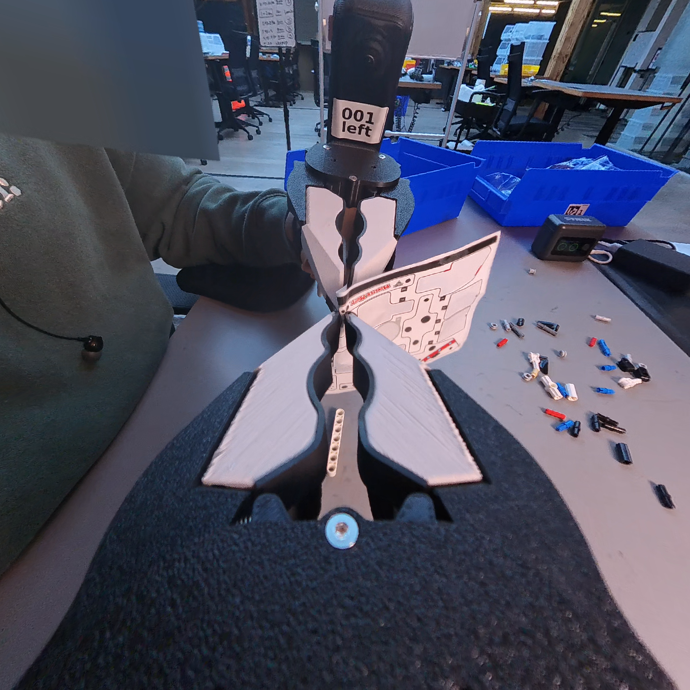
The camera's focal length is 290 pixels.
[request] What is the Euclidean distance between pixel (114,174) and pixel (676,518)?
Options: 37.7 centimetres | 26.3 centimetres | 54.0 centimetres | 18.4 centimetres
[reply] 54.0 centimetres
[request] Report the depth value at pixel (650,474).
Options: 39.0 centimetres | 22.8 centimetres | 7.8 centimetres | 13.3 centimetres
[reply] 22.8 centimetres
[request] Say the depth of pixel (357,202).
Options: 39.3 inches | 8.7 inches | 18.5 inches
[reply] 8.7 inches
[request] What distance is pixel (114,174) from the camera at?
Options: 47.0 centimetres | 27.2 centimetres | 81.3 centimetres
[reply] 27.2 centimetres
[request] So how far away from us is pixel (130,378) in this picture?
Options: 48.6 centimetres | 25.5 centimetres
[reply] 25.5 centimetres
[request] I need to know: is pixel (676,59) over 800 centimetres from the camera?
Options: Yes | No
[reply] No
